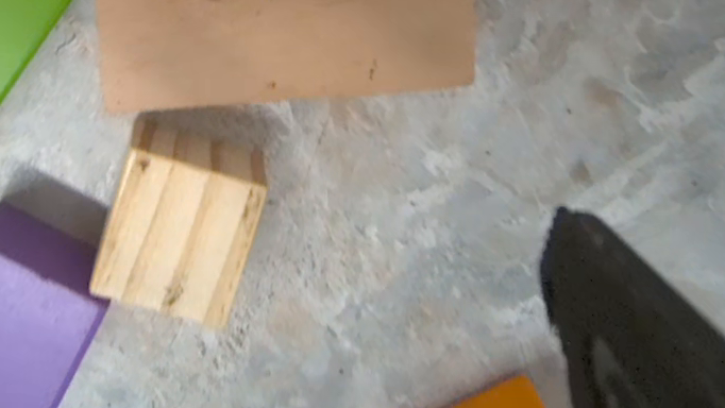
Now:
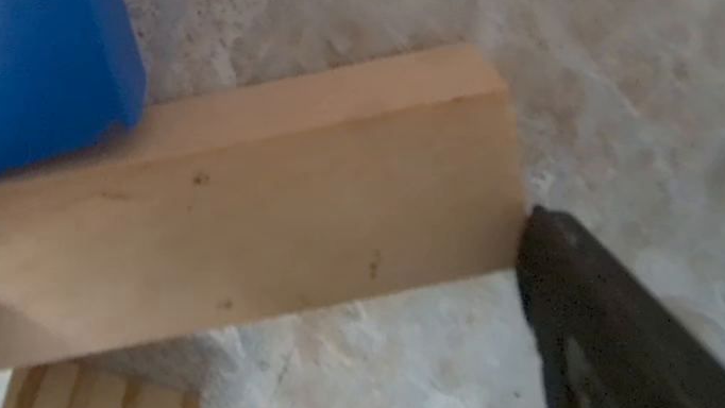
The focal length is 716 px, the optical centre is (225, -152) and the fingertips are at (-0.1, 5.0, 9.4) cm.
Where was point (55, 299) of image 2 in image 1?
[163, 65]
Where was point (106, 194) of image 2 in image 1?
out of view
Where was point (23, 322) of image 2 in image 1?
[141, 79]
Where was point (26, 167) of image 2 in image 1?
out of view
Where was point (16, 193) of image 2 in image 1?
out of view
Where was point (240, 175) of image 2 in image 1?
out of view
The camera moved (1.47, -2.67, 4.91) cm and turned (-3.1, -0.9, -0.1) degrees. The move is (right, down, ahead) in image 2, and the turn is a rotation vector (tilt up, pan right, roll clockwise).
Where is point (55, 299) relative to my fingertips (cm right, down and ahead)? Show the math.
In image 1: (163, 65)
Lens distortion: small
Without the rotation = (163, 65) rotated by (3.1, 0.9, 0.1) degrees = (175, 23)
Shift in y = 23 - 299 = -276 px
Pixels from centre = 23 - (-152) = 175 px
Depth = (focal length * move down - pixels from centre * move ahead) / shift = (716 * (-2.67) - 175 * 4.91) / (-276) = (-1911.72 - 859.25) / (-276) = -2770.97 / (-276) = 10.0 cm
Right of the camera ≈ -2.3 cm
Down from the camera ≈ 5.9 cm
Offset = (right, down, depth) - fingertips = (-2.3, 5.9, 10.0) - (-0.1, 5.0, 9.4) = (-2.2, 0.9, 0.6) cm
Between the fingers? maybe
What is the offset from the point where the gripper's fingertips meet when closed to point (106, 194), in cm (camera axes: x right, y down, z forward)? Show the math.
In image 1: out of view, so can't triangulate
Estimated depth ≈ 8.9 cm
Right of the camera ≈ -1.5 cm
Down from the camera ≈ 4.0 cm
Offset = (right, down, depth) - fingertips = (-1.5, 4.0, 8.9) - (-0.1, 5.0, 9.4) = (-1.4, -1.0, -0.5) cm
Between the fingers? maybe
